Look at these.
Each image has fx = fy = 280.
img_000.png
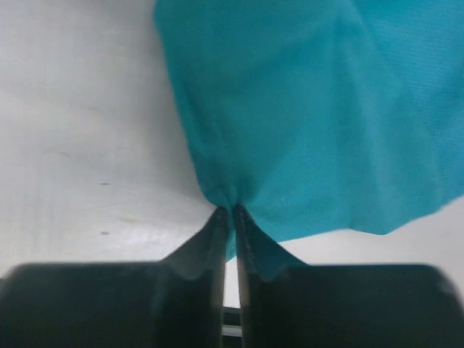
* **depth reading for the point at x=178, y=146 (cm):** 13.8
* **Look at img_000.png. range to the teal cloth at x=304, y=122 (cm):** 15.0
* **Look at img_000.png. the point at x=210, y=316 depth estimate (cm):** 5.6
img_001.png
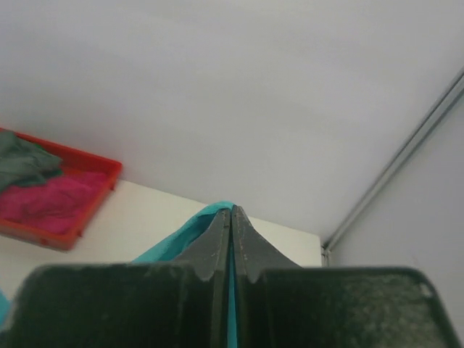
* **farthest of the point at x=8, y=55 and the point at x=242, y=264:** point at x=8, y=55
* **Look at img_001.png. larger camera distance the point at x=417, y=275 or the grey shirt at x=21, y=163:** grey shirt at x=21, y=163
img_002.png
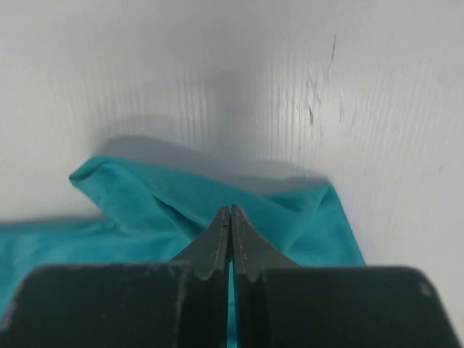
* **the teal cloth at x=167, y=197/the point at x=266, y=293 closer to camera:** point at x=266, y=293
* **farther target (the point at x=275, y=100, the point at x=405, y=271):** point at x=275, y=100
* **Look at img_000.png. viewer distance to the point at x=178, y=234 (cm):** 15.9
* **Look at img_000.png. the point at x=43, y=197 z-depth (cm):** 13.7
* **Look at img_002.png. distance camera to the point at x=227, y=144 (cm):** 20.8
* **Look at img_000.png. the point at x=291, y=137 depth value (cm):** 15.1
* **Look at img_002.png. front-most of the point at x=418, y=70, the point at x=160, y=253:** point at x=418, y=70
